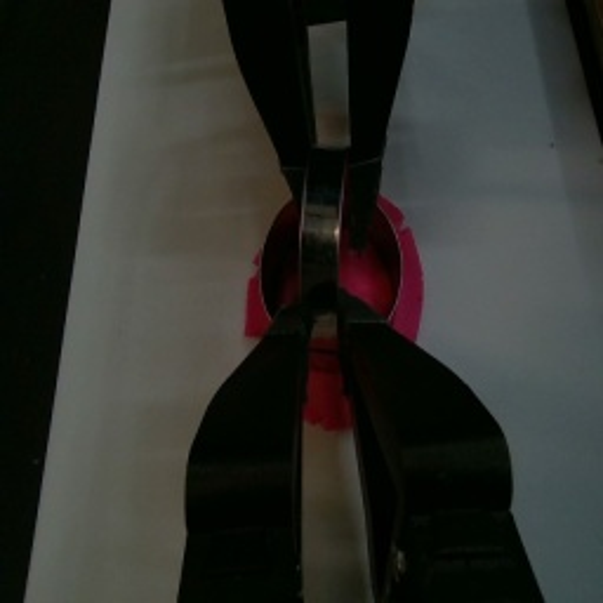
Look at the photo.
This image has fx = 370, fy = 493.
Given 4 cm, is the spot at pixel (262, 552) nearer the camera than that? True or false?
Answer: false
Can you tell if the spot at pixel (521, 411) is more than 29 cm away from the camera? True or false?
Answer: false
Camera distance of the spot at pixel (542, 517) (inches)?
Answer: 5.3 in
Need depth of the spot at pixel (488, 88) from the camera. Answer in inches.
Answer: 6.5 in
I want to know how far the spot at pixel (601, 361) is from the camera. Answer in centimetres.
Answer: 14.4 cm
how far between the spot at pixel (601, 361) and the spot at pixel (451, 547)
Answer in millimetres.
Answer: 121 mm
